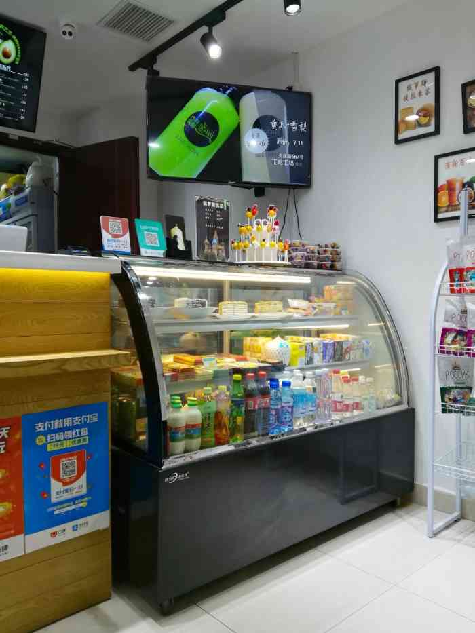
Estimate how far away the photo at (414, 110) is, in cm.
243.7
